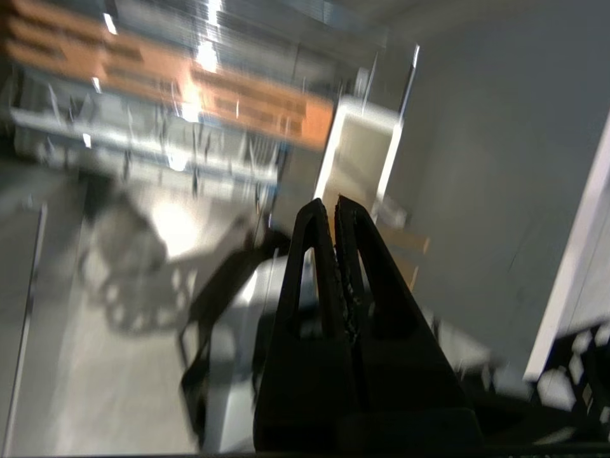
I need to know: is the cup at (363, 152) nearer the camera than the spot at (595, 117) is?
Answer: No
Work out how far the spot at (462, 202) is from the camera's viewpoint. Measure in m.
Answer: Approximately 0.386 m
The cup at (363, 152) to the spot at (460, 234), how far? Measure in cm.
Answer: Approximately 13.8 cm
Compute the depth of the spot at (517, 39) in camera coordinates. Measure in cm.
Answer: Approximately 37.0 cm
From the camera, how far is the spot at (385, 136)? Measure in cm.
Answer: Approximately 44.4 cm
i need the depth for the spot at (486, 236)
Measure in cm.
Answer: Approximately 34.8 cm
